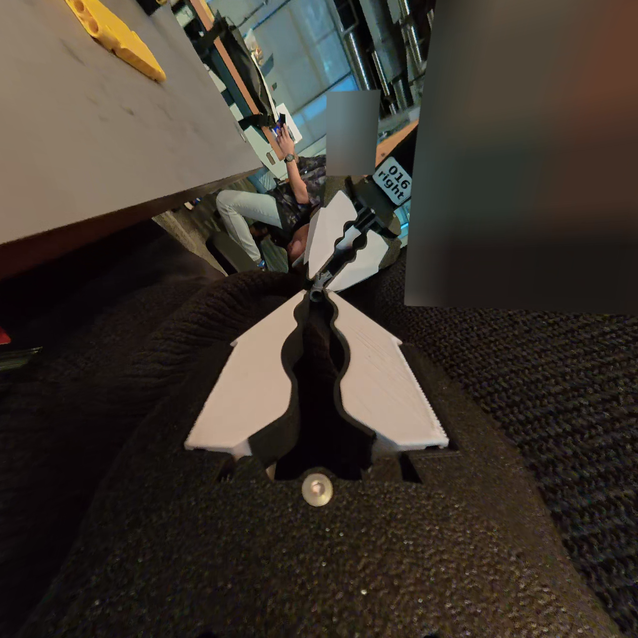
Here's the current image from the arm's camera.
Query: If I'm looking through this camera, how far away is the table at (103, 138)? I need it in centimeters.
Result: The table at (103, 138) sits about 10.2 cm away.
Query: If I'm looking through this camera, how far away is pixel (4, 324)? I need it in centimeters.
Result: Pixel (4, 324) sits about 13.9 cm away.
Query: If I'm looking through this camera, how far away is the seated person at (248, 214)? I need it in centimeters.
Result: The seated person at (248, 214) sits about 184.1 cm away.
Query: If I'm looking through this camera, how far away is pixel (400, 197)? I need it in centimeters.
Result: Pixel (400, 197) sits about 26.1 cm away.
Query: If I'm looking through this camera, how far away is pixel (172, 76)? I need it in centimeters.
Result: Pixel (172, 76) sits about 24.2 cm away.
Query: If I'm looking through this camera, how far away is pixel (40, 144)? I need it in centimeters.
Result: Pixel (40, 144) sits about 7.4 cm away.
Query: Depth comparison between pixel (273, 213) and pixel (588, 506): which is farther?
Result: Pixel (273, 213) lies farther out.
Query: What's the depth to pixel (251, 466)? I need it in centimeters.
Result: Roughly 5.9 cm from the viewpoint.
